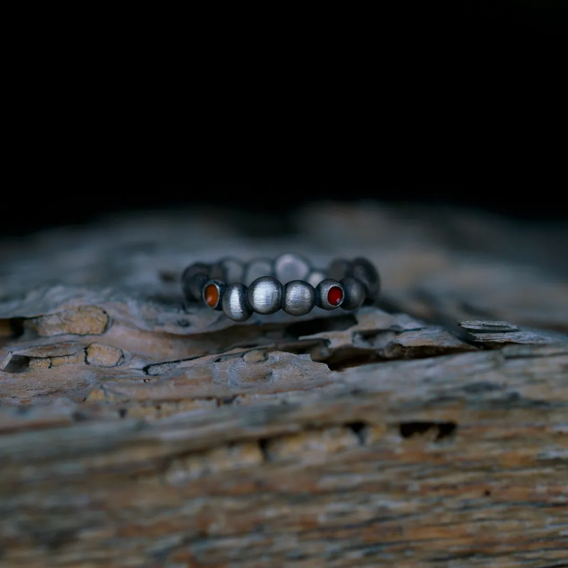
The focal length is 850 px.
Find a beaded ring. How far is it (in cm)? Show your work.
Location: (281, 285)
Opposite edges: (182, 285), (379, 283)
Size in pixels = √((379 - 182)² + (285 - 283)²) = 197 px
True size ≈ 2.2 cm
Depth = focal length × true size / size in pixels = 850 × 2.2 / 197 = 9.5 cm
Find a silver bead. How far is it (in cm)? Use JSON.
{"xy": [265, 295], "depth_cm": 9.4}
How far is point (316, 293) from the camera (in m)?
0.10
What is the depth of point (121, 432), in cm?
7.4
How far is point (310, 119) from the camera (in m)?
0.13
